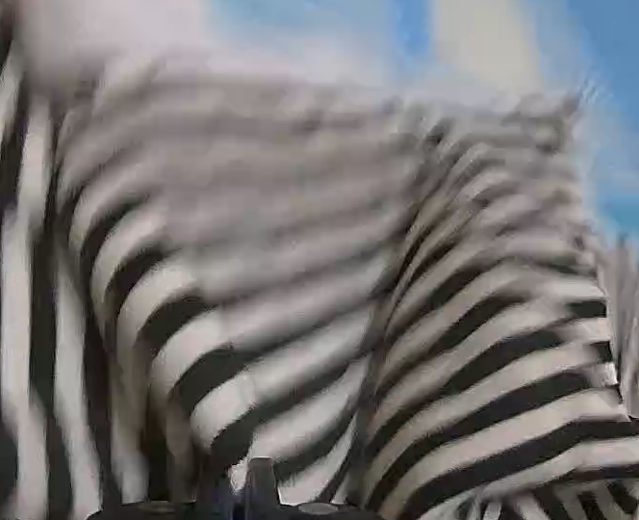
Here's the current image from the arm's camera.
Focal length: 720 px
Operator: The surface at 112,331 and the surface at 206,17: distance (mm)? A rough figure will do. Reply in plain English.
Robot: Straight line: 154 millimetres.
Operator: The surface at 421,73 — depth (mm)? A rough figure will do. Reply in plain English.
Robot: About 376 millimetres.
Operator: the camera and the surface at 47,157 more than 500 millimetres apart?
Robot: No
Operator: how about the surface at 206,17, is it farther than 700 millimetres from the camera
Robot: No
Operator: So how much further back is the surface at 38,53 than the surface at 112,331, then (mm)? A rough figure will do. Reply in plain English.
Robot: Close to 30 millimetres.
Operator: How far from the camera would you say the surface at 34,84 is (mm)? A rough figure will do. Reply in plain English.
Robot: That's 217 millimetres.
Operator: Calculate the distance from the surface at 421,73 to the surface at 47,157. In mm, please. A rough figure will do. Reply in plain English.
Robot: About 227 millimetres apart.
